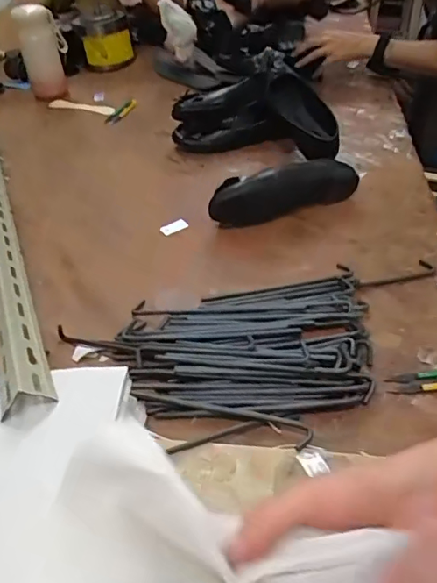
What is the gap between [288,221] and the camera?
2.551ft

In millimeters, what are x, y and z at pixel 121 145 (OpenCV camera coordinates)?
(-180, -272, 982)

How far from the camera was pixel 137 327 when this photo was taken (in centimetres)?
64.9

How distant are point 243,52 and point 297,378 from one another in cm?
84.2

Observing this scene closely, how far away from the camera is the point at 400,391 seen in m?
0.542

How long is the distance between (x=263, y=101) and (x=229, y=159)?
117mm

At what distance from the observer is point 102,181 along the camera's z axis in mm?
903

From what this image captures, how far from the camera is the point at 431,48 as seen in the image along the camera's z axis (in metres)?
0.995

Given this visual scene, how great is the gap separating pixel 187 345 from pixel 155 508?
30.5cm

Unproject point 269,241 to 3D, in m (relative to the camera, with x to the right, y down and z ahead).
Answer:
(0.073, -0.072, 0.749)

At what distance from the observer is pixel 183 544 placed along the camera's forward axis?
285mm

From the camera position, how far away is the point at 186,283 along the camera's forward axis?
70.7 centimetres

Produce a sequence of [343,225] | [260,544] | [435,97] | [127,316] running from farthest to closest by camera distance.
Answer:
1. [435,97]
2. [343,225]
3. [127,316]
4. [260,544]

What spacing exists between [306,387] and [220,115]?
1.913 ft

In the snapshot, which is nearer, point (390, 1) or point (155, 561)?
point (155, 561)

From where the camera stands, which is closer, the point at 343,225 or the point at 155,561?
the point at 155,561

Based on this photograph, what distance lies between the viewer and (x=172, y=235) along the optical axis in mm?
788

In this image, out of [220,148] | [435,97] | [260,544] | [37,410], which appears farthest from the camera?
[435,97]

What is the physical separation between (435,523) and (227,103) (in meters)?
0.814

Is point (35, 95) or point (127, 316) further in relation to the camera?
point (35, 95)

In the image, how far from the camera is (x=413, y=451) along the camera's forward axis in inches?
12.64

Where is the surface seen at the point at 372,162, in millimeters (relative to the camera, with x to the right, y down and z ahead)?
(265, -221, 888)

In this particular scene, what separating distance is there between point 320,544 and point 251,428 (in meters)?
0.247
